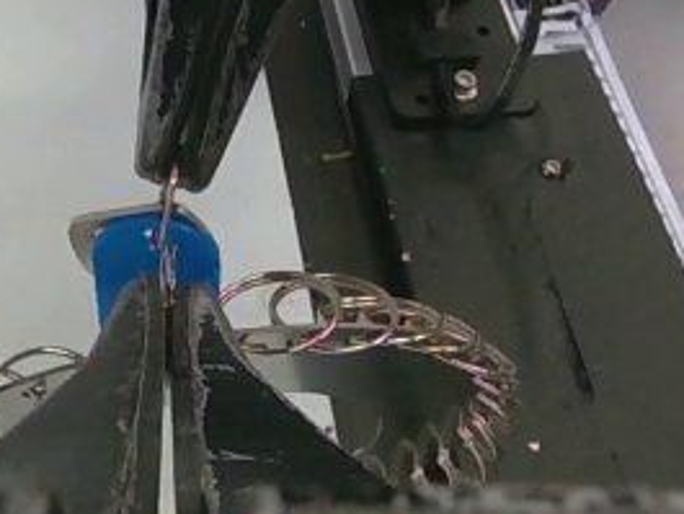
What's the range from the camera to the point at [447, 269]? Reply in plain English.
Somewhere near 0.43 m.
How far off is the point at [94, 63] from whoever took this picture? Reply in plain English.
I'd say 0.46 m.
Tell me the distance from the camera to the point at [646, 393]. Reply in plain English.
Maybe 0.42 m.
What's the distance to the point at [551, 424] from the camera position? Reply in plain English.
I'd estimate 0.41 m.
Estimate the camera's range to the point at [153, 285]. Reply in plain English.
That's 0.15 m.
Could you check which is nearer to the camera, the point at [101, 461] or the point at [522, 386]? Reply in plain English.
It's the point at [101, 461].
